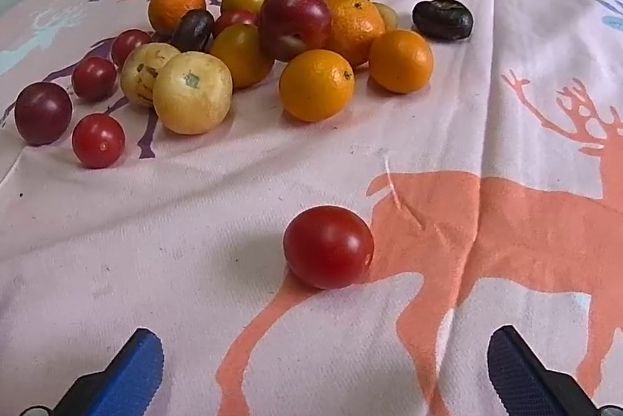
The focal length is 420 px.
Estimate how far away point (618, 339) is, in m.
0.122
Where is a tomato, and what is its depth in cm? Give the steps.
Pixel: (328, 247)
Opposite edges: (283, 253), (374, 242)
Apparent size = √((374 - 283)² + (253 - 242)²) = 92 px
Real size ≈ 3.0 cm
Depth = focal length · real size / apparent size = 420 · 3.0 / 92 = 13.7 cm
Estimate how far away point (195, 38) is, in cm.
22.5
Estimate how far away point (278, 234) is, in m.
0.159
